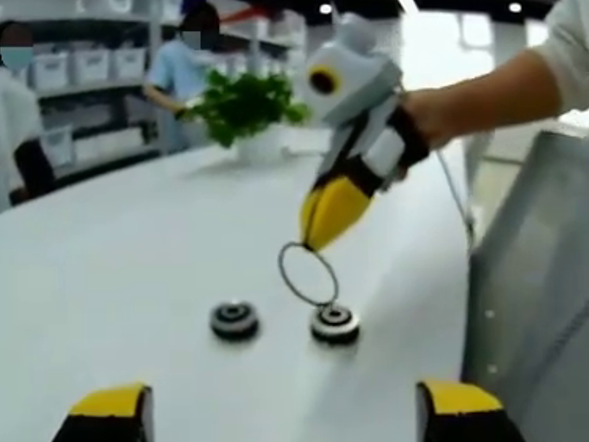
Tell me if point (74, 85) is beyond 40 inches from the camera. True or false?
true
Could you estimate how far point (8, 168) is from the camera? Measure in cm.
106.0
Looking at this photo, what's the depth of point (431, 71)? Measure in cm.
458.9
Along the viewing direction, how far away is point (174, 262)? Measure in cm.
41.7
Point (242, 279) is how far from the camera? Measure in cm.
37.0
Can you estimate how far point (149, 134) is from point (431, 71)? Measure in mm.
4212
